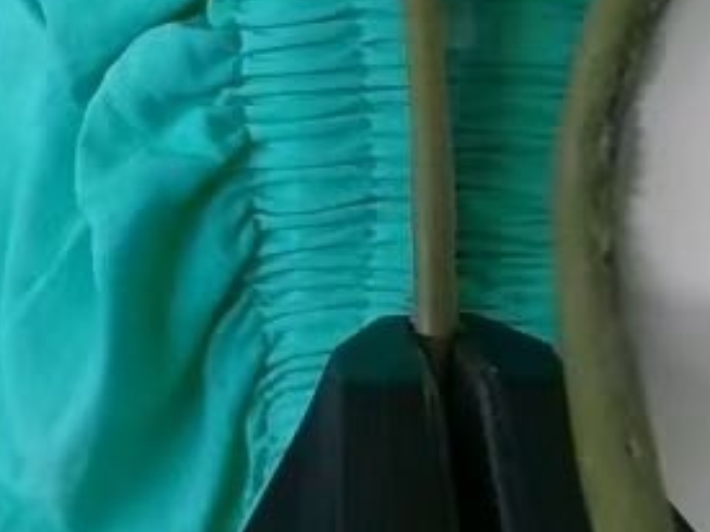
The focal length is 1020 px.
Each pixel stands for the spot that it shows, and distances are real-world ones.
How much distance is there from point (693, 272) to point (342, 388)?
0.244ft

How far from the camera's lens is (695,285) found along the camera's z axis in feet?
0.440

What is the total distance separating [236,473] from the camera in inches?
4.43

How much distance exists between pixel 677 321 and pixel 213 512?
65 mm

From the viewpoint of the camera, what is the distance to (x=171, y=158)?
11.1 centimetres

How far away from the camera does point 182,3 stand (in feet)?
0.365

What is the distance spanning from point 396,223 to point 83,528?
0.051 m

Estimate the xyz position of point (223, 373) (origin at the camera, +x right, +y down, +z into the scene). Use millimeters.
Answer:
(-15, 12, 113)

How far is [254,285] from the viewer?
0.112 meters

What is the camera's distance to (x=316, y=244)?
10.9 centimetres

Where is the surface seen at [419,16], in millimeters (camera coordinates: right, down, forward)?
(6, -22, 90)

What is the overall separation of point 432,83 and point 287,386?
0.037 meters

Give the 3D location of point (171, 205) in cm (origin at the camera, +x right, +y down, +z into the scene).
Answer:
(-2.0, -0.7, 11.1)

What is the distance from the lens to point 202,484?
114 mm

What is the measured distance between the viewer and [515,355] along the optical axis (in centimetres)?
7.9

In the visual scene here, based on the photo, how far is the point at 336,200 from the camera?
0.356 feet
